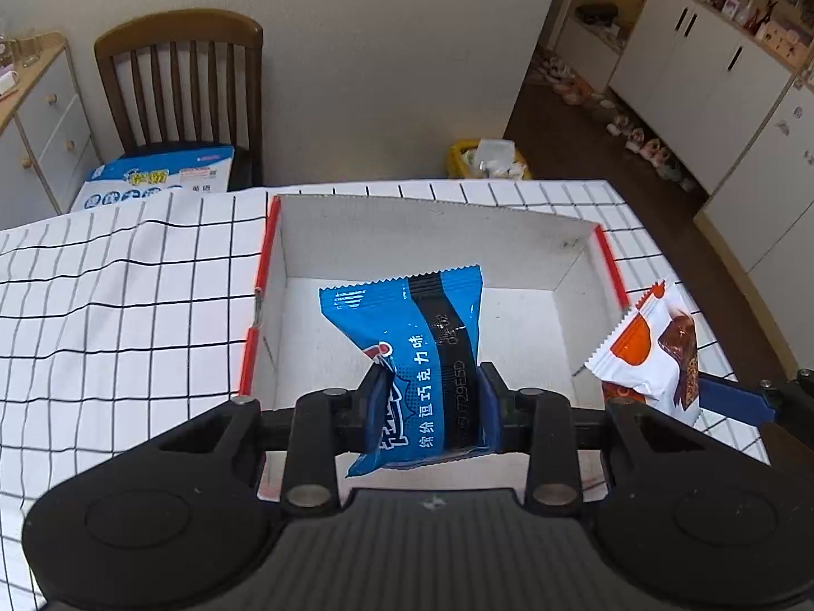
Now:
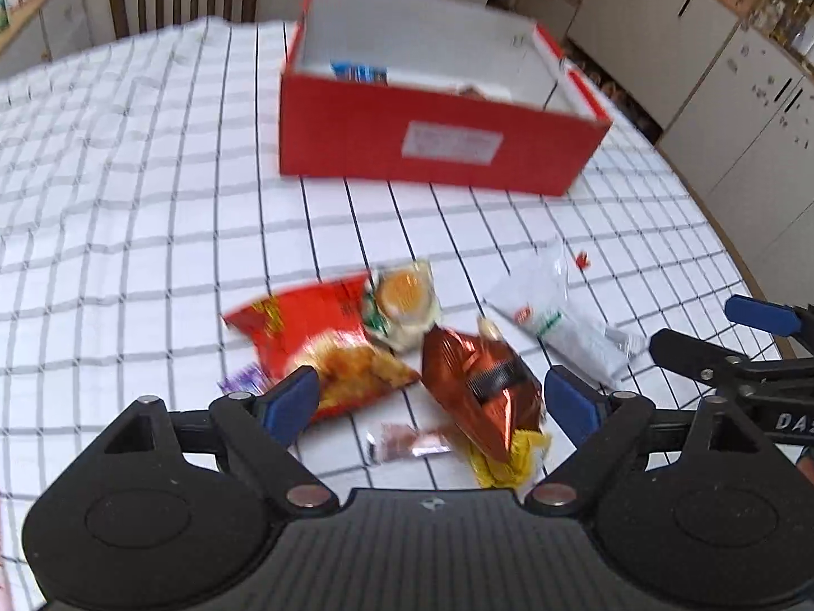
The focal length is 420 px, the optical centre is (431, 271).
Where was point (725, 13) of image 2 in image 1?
[777, 67]
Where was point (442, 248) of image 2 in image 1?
hidden
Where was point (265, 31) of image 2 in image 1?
[244, 201]
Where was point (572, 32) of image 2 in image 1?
[615, 82]
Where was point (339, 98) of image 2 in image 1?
hidden
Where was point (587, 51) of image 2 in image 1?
[631, 102]
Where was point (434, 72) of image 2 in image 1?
hidden
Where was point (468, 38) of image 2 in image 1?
[504, 245]
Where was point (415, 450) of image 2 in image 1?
out of view
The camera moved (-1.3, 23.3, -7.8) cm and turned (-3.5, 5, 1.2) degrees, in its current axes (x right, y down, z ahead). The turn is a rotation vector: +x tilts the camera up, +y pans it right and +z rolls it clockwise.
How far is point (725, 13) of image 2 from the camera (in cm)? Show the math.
Match in image 1: (777, 67)
Lens distortion: too large to triangulate
Depth ≈ 134.2 cm
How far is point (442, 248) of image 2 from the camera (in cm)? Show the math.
Match in image 1: hidden, so can't triangulate
Depth ≈ 34.1 cm
